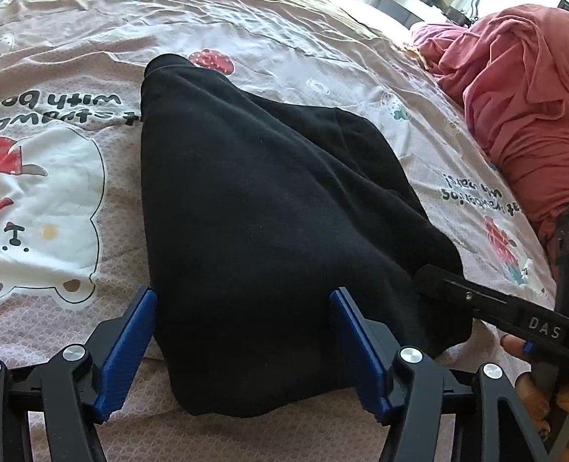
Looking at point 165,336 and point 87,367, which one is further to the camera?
point 165,336

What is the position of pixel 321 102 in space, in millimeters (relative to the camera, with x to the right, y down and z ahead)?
(50, -159, 359)

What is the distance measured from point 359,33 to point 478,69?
1.053ft

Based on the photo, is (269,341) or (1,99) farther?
(1,99)

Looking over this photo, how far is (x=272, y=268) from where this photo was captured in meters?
0.12

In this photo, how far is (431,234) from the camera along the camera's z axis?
0.587 feet

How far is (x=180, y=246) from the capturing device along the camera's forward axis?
0.12 meters

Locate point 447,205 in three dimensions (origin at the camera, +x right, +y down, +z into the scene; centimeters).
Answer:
(20.5, -3.0, 34.4)

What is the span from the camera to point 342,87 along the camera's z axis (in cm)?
41.3

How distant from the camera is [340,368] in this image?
12.3 centimetres

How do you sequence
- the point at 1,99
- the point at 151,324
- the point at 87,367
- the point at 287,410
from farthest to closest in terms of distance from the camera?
1. the point at 1,99
2. the point at 287,410
3. the point at 151,324
4. the point at 87,367

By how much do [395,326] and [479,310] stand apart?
0.208 feet

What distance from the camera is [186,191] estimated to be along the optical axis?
0.13 meters

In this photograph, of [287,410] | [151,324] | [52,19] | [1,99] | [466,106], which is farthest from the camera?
[466,106]

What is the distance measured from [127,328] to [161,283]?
36 millimetres

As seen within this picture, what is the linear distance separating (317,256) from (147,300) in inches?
2.74

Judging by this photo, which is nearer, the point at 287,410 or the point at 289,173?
the point at 287,410

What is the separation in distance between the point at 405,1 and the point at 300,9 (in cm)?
248.1

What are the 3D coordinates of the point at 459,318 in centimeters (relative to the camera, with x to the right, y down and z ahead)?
(11.3, 5.6, 16.7)

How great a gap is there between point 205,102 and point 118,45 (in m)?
0.20

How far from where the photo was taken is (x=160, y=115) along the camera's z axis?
16.6cm

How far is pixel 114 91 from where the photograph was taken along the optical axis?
227mm

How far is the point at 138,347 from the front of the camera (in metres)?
0.09
